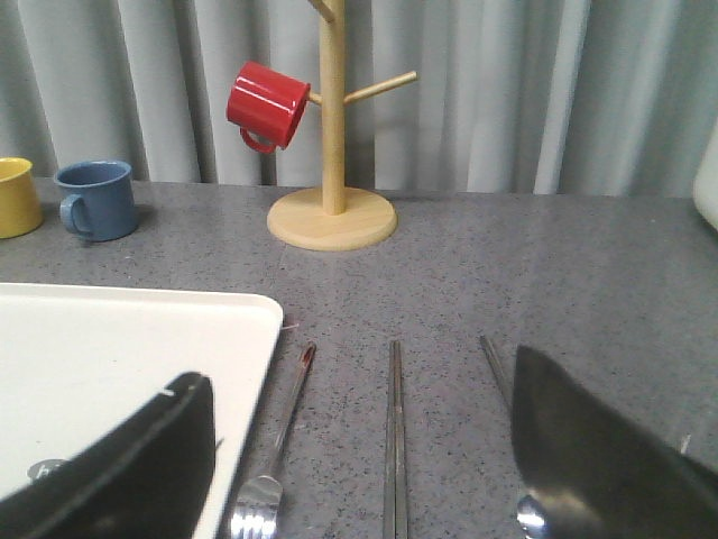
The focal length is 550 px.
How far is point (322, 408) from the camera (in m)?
0.384
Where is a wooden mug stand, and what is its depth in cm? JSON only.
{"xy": [332, 216], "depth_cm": 61.9}
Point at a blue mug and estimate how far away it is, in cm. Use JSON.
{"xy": [98, 210], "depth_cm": 56.7}
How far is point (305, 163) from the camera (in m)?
0.715
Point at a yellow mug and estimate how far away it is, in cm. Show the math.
Pixel: (20, 213)
Edge pixels: (21, 158), (21, 234)
Size in the image = 234 - 158 = 76 px
Real size ≈ 8.2 cm
Distance from the camera = focal length * real size / size in the image = 550 * 8.2 / 76 = 59.3 cm
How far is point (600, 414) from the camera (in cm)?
8.9
